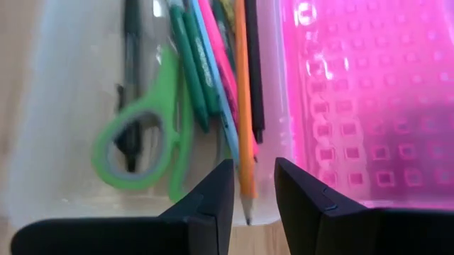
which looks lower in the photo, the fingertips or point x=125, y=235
point x=125, y=235
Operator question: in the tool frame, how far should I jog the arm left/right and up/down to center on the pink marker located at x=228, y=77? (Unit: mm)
left by 13 and up by 35
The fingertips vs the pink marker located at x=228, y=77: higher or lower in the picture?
lower
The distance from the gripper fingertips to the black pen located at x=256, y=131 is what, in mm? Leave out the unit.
35
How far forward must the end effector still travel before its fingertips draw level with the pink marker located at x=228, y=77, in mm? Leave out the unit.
51
